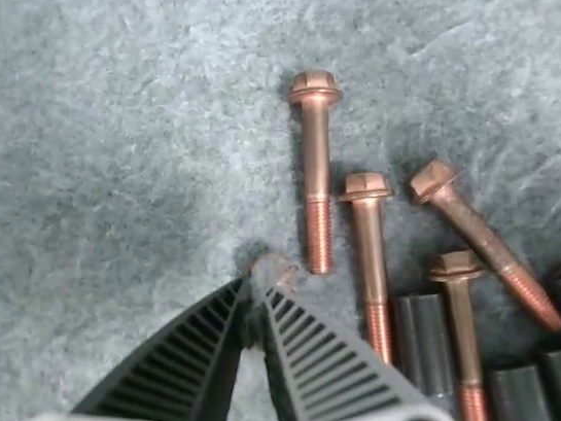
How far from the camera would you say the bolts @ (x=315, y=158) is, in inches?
6.8
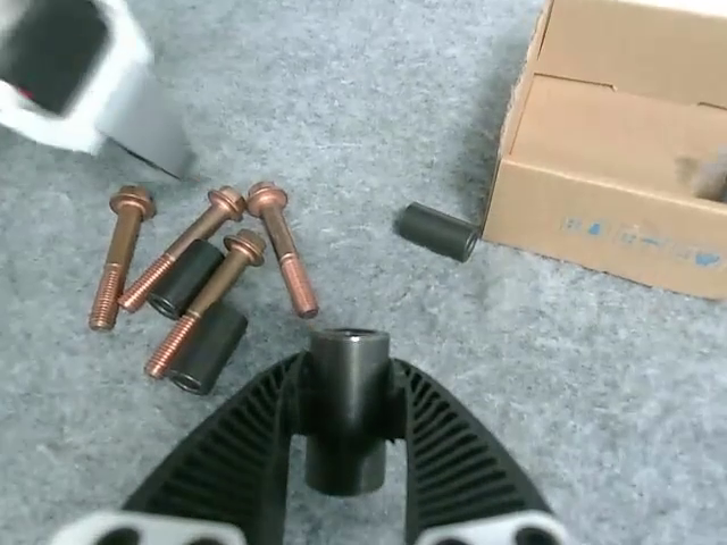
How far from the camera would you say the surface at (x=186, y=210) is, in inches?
10.2
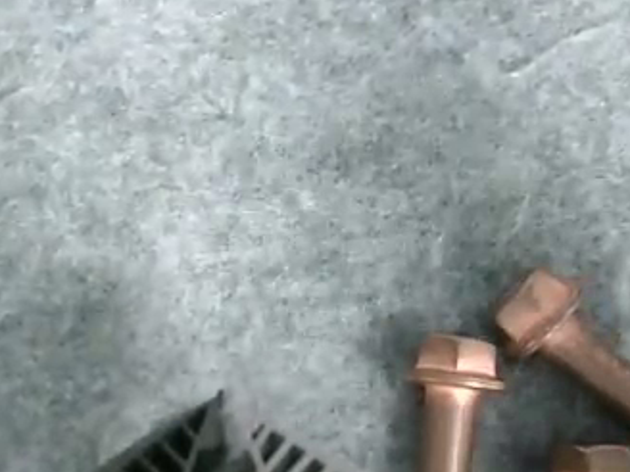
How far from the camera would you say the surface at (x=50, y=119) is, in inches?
7.0
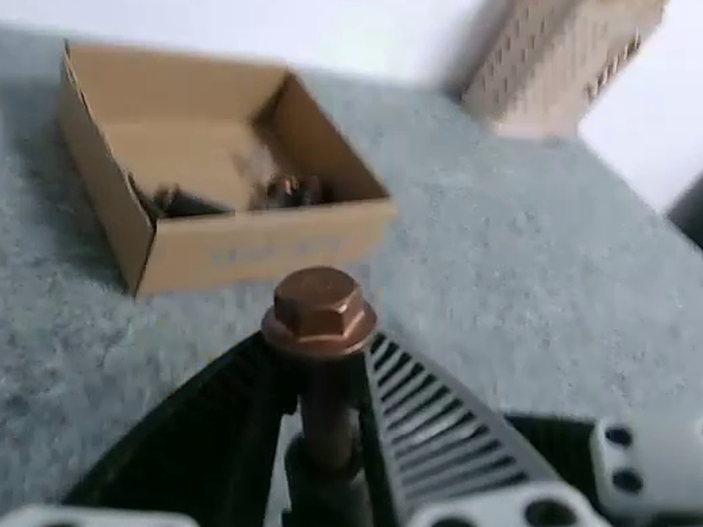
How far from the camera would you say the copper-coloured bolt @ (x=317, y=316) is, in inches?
4.3
